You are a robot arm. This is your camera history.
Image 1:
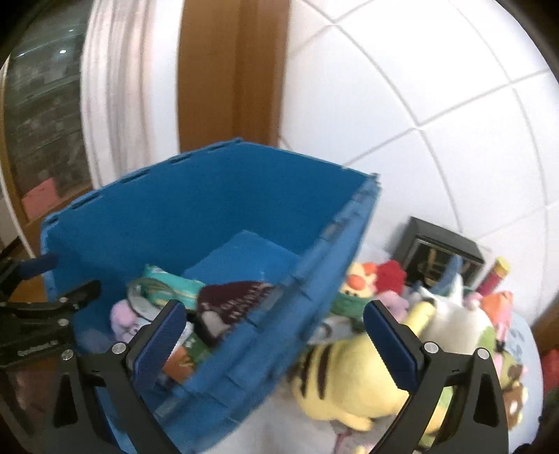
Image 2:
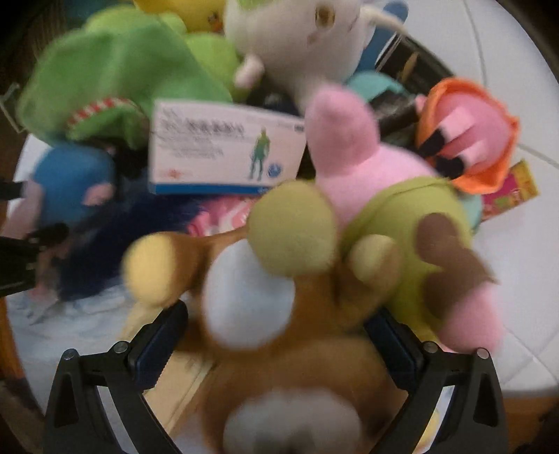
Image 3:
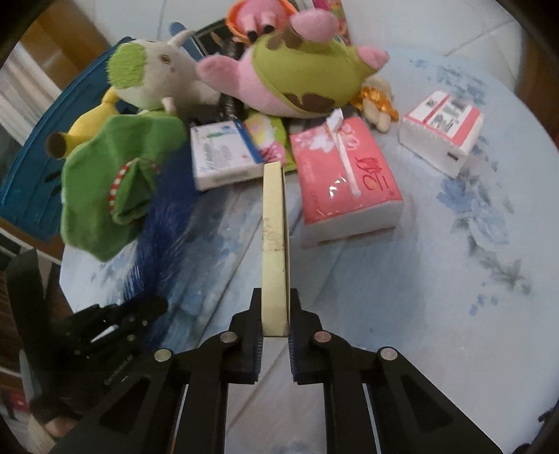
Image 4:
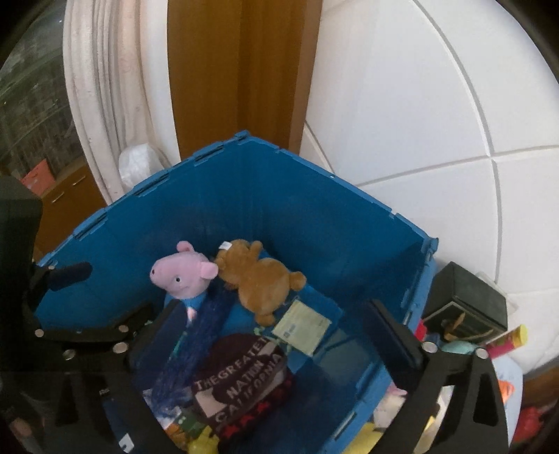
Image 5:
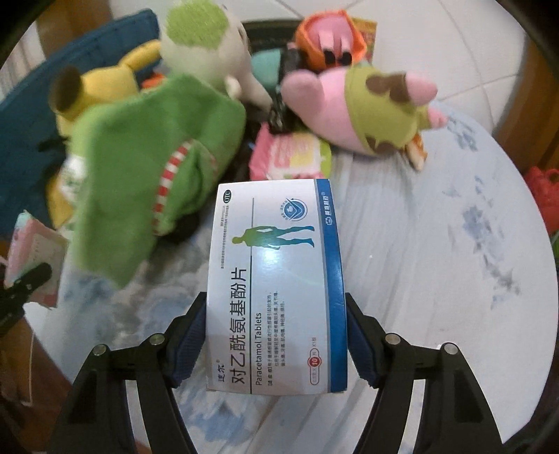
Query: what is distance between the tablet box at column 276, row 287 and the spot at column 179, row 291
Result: The tablet box at column 276, row 287 and the spot at column 179, row 291 sit about 0.160 m from each other.
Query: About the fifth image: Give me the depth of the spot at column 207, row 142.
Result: From where the picture was taken, the spot at column 207, row 142 is about 0.175 m away.
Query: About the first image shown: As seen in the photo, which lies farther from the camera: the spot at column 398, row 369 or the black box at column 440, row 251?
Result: Of the spot at column 398, row 369 and the black box at column 440, row 251, the one farther from the camera is the black box at column 440, row 251.
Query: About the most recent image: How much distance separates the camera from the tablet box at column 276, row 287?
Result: The tablet box at column 276, row 287 sits 0.103 m from the camera.
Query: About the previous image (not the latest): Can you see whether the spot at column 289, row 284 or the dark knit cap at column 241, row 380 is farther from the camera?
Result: Between the spot at column 289, row 284 and the dark knit cap at column 241, row 380, the one lying at greater depth is the spot at column 289, row 284.
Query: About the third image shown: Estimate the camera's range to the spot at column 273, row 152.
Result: The camera is separated from the spot at column 273, row 152 by 0.242 m.
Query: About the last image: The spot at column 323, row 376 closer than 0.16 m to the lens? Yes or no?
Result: Yes.
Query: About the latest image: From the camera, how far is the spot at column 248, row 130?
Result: The distance from the camera to the spot at column 248, row 130 is 0.289 m.
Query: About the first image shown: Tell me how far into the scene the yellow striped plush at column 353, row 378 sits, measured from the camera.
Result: The camera is separated from the yellow striped plush at column 353, row 378 by 0.221 m.
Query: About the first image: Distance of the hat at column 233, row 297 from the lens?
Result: The estimated depth of the hat at column 233, row 297 from the camera is 0.416 m.
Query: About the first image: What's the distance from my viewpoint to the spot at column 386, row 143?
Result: Relative to the camera, the spot at column 386, row 143 sits at a depth of 0.554 m.
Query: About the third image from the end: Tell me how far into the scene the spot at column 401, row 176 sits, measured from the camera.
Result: The camera sees the spot at column 401, row 176 at a depth of 0.208 m.
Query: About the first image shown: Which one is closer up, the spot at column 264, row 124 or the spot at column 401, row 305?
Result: For the spot at column 264, row 124 versus the spot at column 401, row 305, closer to the camera is the spot at column 401, row 305.
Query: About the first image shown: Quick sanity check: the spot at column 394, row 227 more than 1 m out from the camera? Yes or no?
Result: No.
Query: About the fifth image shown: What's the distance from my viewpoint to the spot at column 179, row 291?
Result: Relative to the camera, the spot at column 179, row 291 sits at a depth of 0.217 m.
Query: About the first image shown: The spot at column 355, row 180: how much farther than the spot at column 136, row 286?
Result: Compared with the spot at column 136, row 286, the spot at column 355, row 180 is farther from the lens by 0.124 m.
